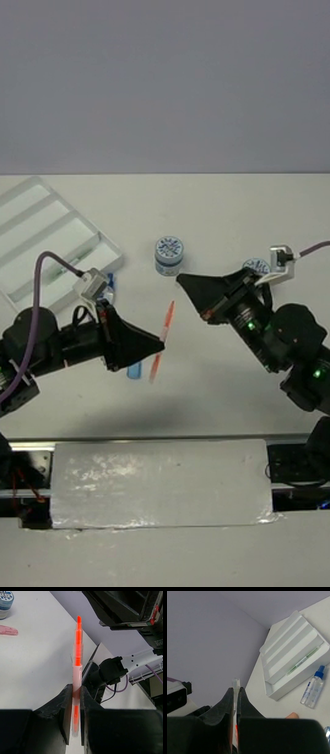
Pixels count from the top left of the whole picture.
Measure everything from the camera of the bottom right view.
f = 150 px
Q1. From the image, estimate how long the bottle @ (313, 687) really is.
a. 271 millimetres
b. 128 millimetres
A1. b

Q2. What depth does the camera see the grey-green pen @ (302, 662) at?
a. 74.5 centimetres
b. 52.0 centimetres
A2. b

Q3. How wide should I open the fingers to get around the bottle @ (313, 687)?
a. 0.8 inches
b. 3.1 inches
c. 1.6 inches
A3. c

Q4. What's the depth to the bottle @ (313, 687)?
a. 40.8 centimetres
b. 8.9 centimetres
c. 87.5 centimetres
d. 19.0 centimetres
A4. a

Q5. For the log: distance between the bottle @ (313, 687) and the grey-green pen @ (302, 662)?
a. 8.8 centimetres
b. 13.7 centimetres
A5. b

